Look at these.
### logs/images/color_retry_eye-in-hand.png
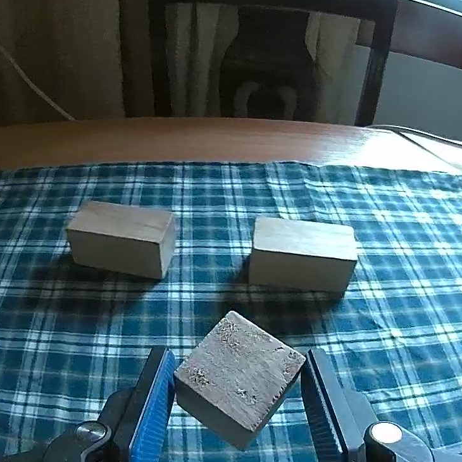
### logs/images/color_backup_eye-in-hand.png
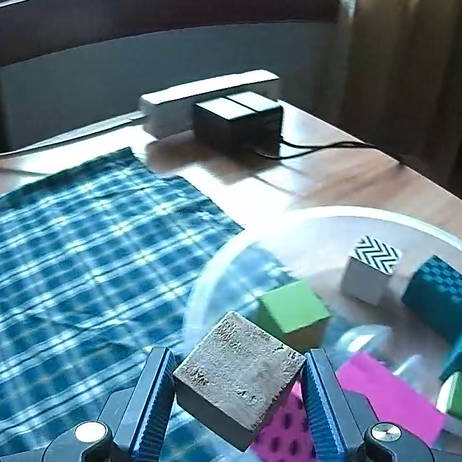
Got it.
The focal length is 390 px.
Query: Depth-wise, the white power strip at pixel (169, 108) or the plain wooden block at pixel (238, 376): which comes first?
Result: The plain wooden block.
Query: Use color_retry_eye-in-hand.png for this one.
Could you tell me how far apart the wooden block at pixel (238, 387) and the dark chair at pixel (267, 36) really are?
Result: About 586 millimetres.
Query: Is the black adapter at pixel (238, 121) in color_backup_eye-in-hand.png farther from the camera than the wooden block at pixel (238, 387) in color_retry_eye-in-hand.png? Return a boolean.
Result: True
